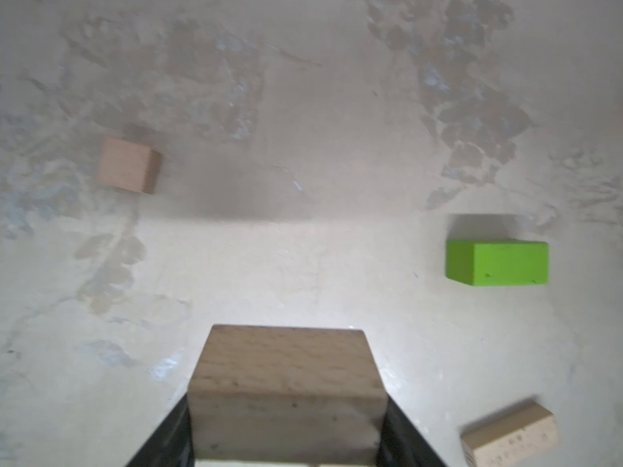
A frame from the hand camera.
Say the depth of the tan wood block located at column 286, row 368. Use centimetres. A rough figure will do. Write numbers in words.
Eight centimetres
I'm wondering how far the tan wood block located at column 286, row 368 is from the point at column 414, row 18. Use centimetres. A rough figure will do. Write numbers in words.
Twenty-six centimetres
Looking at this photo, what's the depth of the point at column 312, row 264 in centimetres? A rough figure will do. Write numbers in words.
Twenty-one centimetres
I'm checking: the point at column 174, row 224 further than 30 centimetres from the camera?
No
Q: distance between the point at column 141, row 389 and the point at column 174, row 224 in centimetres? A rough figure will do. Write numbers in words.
Twelve centimetres
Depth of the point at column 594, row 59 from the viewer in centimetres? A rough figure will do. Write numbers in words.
Twenty-six centimetres
